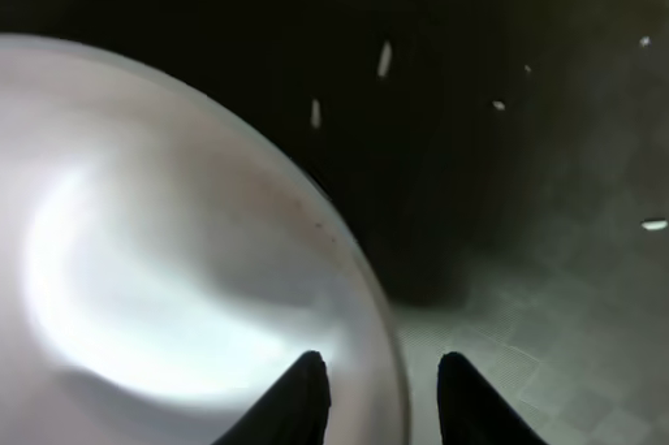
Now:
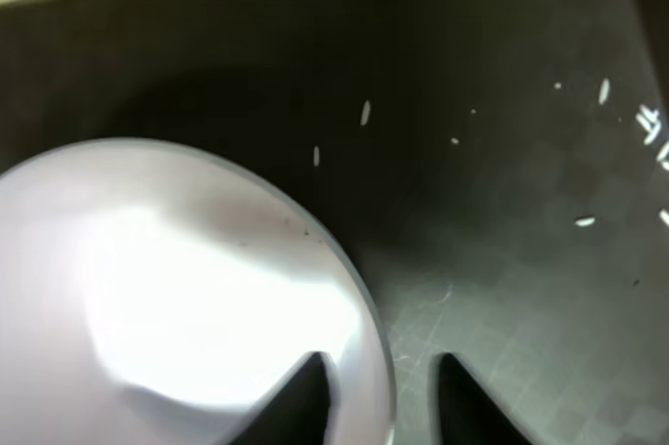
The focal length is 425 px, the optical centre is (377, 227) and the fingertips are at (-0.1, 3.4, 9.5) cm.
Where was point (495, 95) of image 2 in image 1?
[562, 48]
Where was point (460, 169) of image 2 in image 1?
[501, 145]
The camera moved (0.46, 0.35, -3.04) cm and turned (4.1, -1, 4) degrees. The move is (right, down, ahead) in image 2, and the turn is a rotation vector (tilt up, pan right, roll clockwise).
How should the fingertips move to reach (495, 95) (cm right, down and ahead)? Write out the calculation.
Same point in image 1: (562, 48)
Lens distortion: small
Without the rotation = (562, 48) rotated by (-4.1, 1, -4) degrees = (554, 69)
Shift in x = 554 - 495 = 59 px
Pixels from centre = 554 - 377 = 177 px
Depth = (focal length * move right - pixels from centre * move ahead) / shift = (425 * 0.46 - 177 * (-3.04)) / 59 = (195.5 - (-538.08)) / 59 = 733.58 / 59 = 12.4 cm
Right of the camera = (x - centre x) * depth / focal length = (495 - 377) * 12.4 / 425 = 3.4 cm
Down from the camera = (y - centre y) * depth / focal length = (95 - 227) * 12.4 / 425 = -3.9 cm
Offset = (right, down, depth) - fingertips = (3.4, -3.9, 12.4) - (-0.1, 3.4, 9.5) = (3.5, -7.3, 2.9) cm
Is that point where the fingertips would close? no
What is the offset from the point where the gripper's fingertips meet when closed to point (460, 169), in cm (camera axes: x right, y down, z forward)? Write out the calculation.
Same point in image 1: (501, 145)
Lens distortion: small
Without the rotation = (501, 145) rotated by (-4.1, 1, -4) degrees = (503, 167)
Shift in x = 503 - 460 = 43 px
Pixels from centre = 503 - 377 = 126 px
Depth = (focal length * move right - pixels from centre * move ahead) / shift = (425 * 0.46 - 126 * (-3.04)) / 43 = (195.5 - (-383.04)) / 43 = 578.54 / 43 = 13.5 cm
Right of the camera = (x - centre x) * depth / focal length = (460 - 377) * 13.5 / 425 = 2.6 cm
Down from the camera = (y - centre y) * depth / focal length = (169 - 227) * 13.5 / 425 = -1.8 cm
Offset = (right, down, depth) - fingertips = (2.6, -1.8, 13.5) - (-0.1, 3.4, 9.5) = (2.7, -5.2, 4.0) cm
Is that point where the fingertips would close? no
